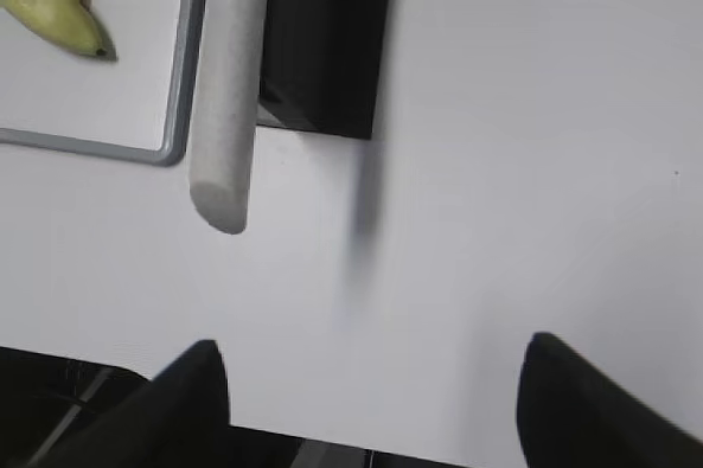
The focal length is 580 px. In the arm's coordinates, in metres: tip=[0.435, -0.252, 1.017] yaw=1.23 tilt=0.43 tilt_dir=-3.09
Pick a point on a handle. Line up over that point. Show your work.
Handle: pixel (225, 117)
Where the gripper would land: (435, 291)
Offset right in the picture ≈ -0.067 m
Offset up in the picture ≈ 0.075 m
Picture right, in the arm's axes = (cos(yaw), sin(yaw)) = (cos(1.23), sin(1.23)) = (0.334, 0.942)
Picture up, in the arm's axes = (-sin(yaw), cos(yaw)) = (-0.942, 0.334)
Move = offset right × picture right + offset up × picture up = -0.067 × (0.334, 0.942) + 0.075 × (-0.942, 0.334) = (-0.093, -0.038) m
Target = tip + move = (0.435, -0.252) + (-0.093, -0.038) = (0.342, -0.290) m
Distance to move = √((-0.093)² + (-0.038)²) = 0.100 m
Lined up before moving (within 0.02 m)? 0.100 ≥ 0.02, so no
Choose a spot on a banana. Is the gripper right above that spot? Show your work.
Banana: pixel (62, 23)
Where the gripper would land: (435, 291)
Offset right in the picture ≈ -0.206 m
Offset up in the picture ≈ 0.154 m
Picture right, in the arm's axes = (cos(yaw), sin(yaw)) = (cos(1.23), sin(1.23)) = (0.334, 0.942)
Picture up, in the arm's axes = (-sin(yaw), cos(yaw)) = (-0.942, 0.334)
Move = offset right × picture right + offset up × picture up = -0.206 × (0.334, 0.942) + 0.154 × (-0.942, 0.334) = (-0.214, -0.143) m
Target = tip + move = (0.435, -0.252) + (-0.214, -0.143) = (0.221, -0.395) m
Distance to move = √((-0.214)² + (-0.143)²) = 0.257 m
Lined up (within 0.02 m)? 0.257 ≥ 0.02, so no
